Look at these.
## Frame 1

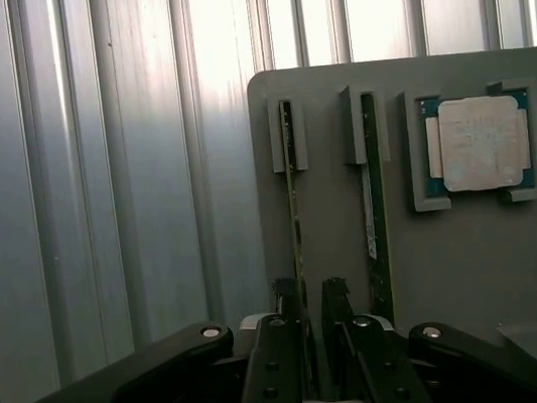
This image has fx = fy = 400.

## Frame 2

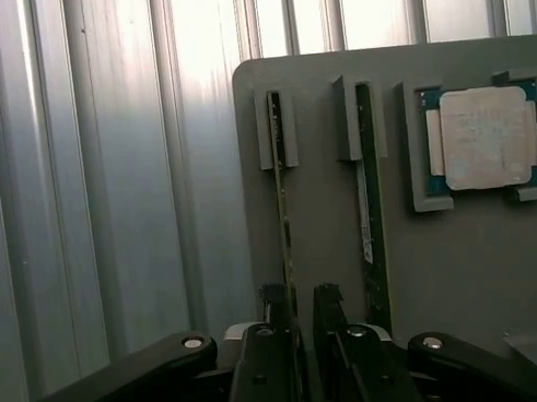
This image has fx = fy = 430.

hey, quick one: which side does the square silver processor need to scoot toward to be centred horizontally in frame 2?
left
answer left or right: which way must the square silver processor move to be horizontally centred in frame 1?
left
